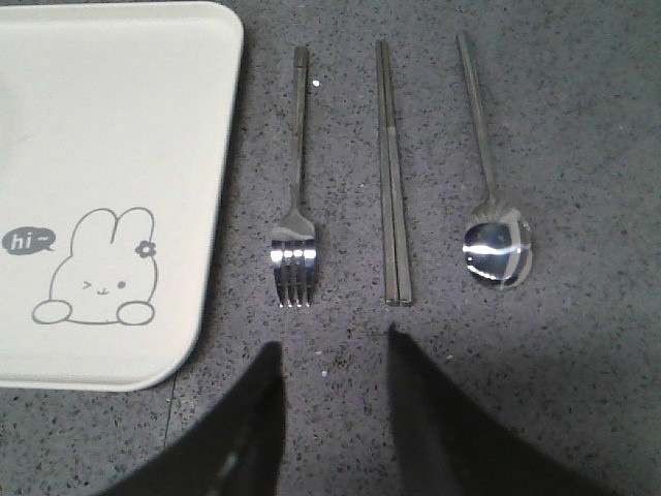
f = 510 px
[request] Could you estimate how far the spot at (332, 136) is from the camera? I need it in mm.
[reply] approx. 319 mm
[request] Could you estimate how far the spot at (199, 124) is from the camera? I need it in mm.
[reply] approx. 327 mm
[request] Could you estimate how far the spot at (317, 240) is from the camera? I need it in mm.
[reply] approx. 288 mm
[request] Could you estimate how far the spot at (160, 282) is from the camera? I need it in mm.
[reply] approx. 280 mm
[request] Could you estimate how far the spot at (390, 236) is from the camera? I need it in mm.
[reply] approx. 285 mm
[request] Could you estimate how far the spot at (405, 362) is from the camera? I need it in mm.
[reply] approx. 99 mm
